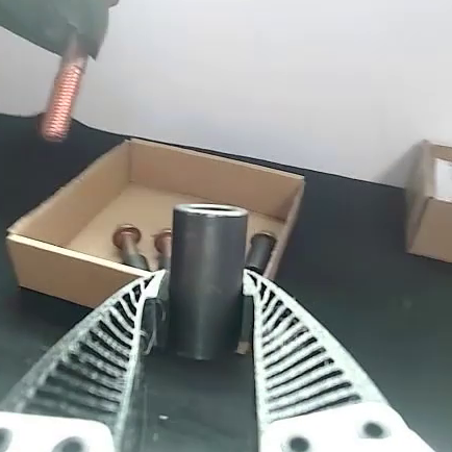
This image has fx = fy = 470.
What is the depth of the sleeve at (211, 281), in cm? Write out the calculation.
Actual size ≈ 1.8 cm
Opposite edges: (170, 279), (241, 284)
Size in pixels = sqrt((241 - 170)^2 + (284 - 279)^2) = 71 px
Depth = focal length * actual size / size in pixels = 470 * 1.8 / 71 = 11.9 cm
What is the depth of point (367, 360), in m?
0.280
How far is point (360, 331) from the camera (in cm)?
30.0
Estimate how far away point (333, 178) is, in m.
0.466
